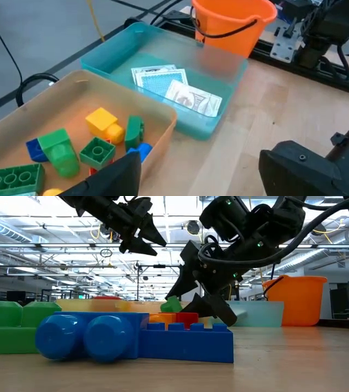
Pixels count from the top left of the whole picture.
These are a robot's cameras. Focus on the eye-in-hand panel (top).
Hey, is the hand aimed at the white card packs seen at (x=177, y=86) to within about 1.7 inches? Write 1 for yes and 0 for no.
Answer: 1
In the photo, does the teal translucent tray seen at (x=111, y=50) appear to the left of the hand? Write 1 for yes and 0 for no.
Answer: 1
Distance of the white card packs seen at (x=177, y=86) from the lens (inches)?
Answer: 15.0
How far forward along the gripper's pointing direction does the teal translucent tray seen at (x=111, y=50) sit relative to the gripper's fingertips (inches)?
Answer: 14.0
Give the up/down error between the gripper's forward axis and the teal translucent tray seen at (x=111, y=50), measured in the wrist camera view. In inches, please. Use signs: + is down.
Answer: -1.3
